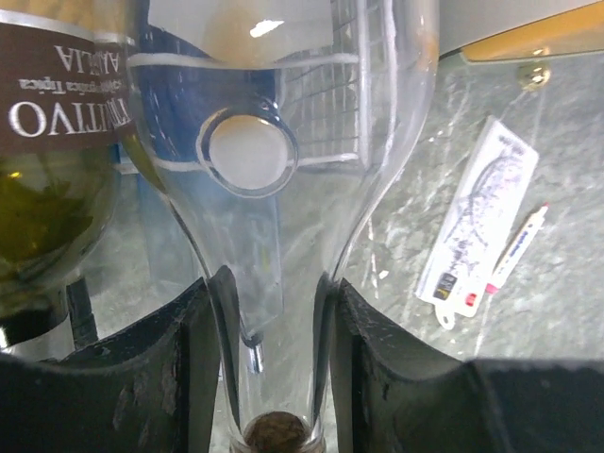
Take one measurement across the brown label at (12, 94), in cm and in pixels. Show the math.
Actual size ≈ 2.7 cm
Opposite edges: (12, 25), (12, 154)
Size in pixels = 154 - 25 = 129 px
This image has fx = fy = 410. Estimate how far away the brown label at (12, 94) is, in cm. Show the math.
Depth = focal length · actual size / size in pixels = 410 · 2.7 / 129 = 8.6 cm
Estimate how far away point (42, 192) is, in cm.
9.9
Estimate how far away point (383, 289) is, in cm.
35.3
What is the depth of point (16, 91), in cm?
8.6
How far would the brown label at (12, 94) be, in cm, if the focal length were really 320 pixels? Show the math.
Depth = focal length · actual size / size in pixels = 320 · 2.7 / 129 = 6.7 cm
